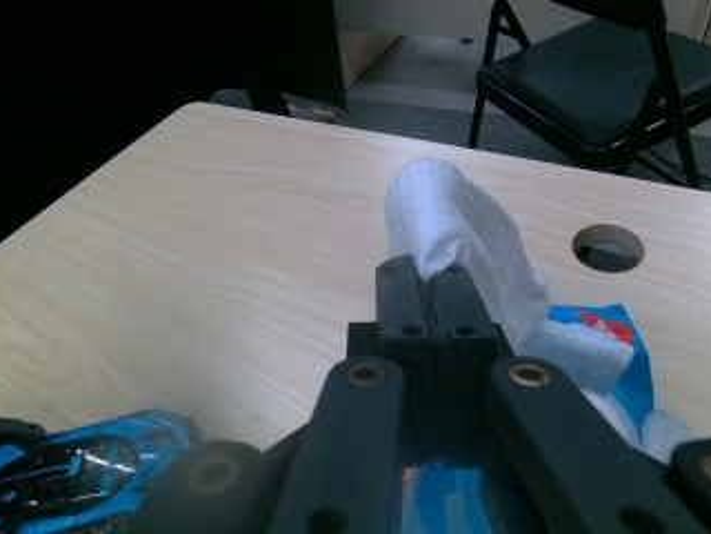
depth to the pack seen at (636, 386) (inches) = 10.3
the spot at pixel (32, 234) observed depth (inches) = 20.5
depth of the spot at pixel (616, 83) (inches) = 36.7
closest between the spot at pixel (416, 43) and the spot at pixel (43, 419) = spot at pixel (43, 419)
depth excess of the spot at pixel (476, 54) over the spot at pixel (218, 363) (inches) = 62.2
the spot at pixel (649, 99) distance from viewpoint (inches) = 32.9
